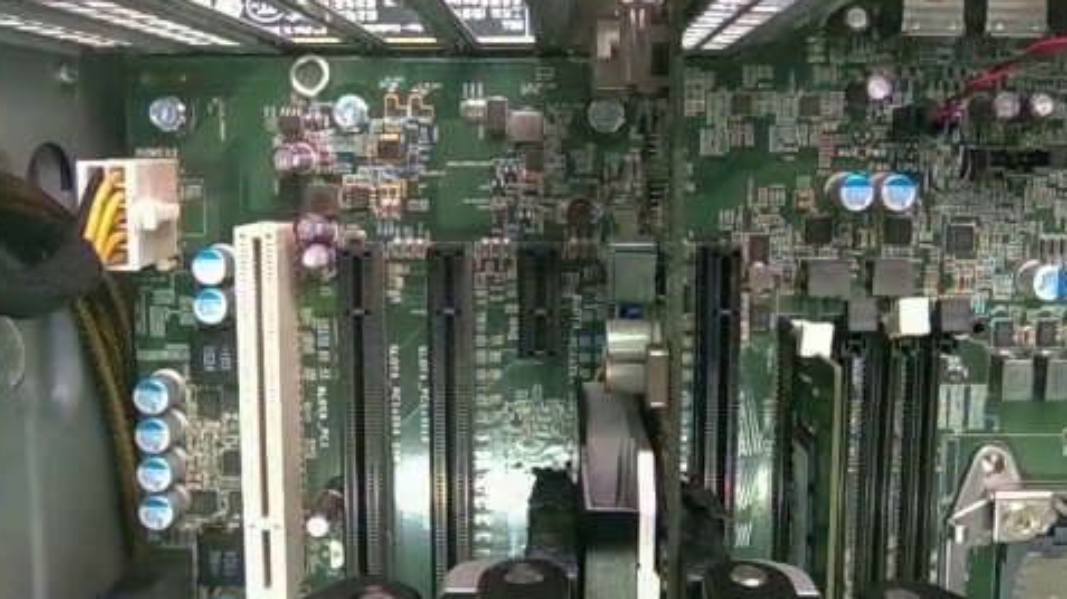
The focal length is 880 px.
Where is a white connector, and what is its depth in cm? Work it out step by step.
Position in the image: (148, 217)
Endpoints: (127, 160), (132, 272)
Span in the image = sqrt((132 - 127)^2 + (272 - 160)^2) = 112 px
Actual span: about 2.3 cm
Distance = focal length * actual span / span in the image = 880 * 2.3 / 112 = 18.1 cm
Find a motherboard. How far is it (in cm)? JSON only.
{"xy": [974, 347], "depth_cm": 20.7}
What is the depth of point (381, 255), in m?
0.202
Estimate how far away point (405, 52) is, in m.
0.199
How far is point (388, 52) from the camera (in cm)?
19.9
